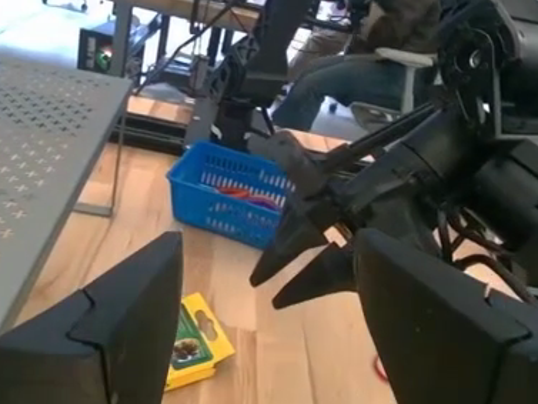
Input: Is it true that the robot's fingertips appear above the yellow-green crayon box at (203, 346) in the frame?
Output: yes
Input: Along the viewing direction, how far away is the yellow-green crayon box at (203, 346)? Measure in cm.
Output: 36.2 centimetres
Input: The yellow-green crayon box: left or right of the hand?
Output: left
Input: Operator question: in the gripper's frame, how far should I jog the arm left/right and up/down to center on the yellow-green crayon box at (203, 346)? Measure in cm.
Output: left 3.4 centimetres and down 19.8 centimetres
